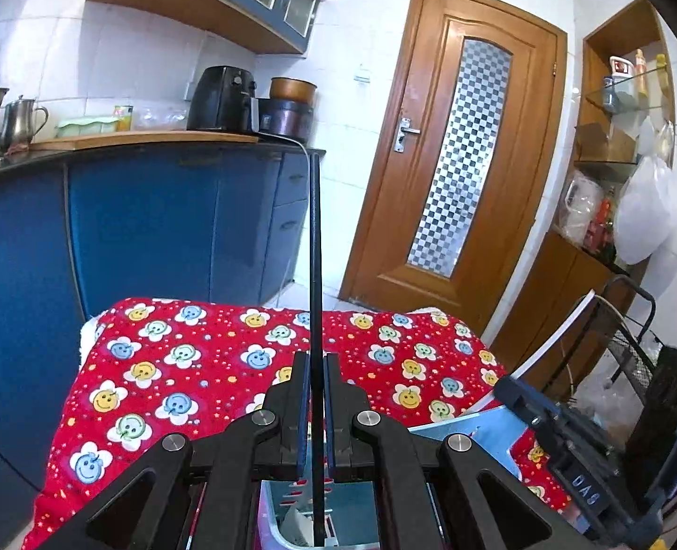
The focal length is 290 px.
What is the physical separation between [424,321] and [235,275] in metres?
0.79

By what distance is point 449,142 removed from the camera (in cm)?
123.3

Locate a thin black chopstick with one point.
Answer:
[314,254]

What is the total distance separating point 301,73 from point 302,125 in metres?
0.39

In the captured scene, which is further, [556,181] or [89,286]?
[556,181]

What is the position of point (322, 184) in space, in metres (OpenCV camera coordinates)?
(-0.081, -0.474, 1.480)

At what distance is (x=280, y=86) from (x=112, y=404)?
1.37 meters

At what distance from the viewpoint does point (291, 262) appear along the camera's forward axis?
1.60m

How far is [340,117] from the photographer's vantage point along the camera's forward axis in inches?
52.21

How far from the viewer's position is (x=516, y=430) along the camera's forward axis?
0.568 ft

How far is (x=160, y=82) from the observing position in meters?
0.81

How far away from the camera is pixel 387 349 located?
1.259 ft

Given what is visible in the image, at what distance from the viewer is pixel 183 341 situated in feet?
0.97

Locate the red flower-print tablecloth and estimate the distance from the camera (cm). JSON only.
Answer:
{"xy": [193, 376], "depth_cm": 25.9}

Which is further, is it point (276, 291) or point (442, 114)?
point (276, 291)

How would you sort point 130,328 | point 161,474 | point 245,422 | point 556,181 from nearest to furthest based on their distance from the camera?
point 161,474, point 245,422, point 130,328, point 556,181

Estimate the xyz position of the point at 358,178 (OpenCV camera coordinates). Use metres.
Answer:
(0.103, -0.488, 1.421)

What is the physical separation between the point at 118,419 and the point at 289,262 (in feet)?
4.66

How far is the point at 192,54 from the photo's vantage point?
879 millimetres
